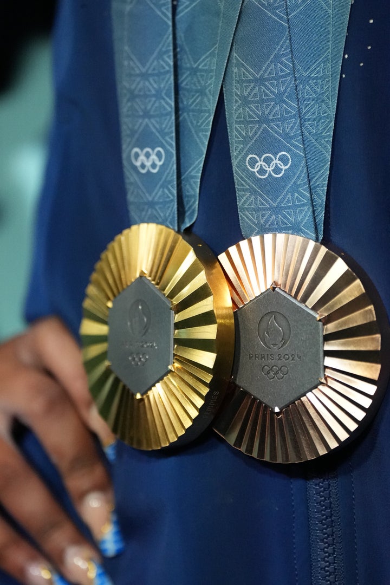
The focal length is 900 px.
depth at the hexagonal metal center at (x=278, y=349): 32.0 centimeters
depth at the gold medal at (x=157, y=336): 34.4 centimeters
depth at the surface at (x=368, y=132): 32.0 centimeters
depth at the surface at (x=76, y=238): 42.5 centimeters
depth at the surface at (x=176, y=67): 35.6 centimeters
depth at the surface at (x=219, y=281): 33.2 centimeters
